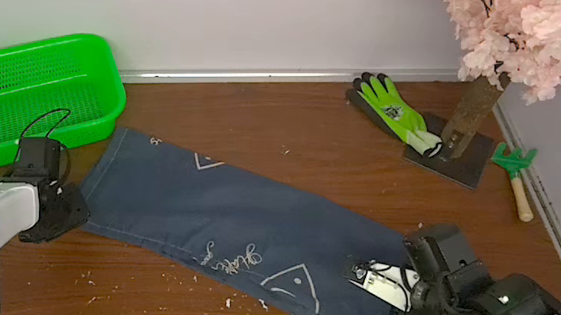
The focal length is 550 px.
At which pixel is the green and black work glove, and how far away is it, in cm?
(416, 132), 110.4 cm
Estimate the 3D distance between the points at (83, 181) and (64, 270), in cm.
17.8
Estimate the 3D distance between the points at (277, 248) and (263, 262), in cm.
3.3
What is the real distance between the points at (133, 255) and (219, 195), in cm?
19.4
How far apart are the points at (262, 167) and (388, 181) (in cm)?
24.0
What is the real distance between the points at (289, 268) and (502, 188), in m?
0.460
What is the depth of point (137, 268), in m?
0.948
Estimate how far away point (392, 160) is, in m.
1.099
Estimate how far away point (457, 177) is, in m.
1.061
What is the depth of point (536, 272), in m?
0.951
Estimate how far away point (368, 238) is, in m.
0.974
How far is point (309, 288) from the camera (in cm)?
90.3
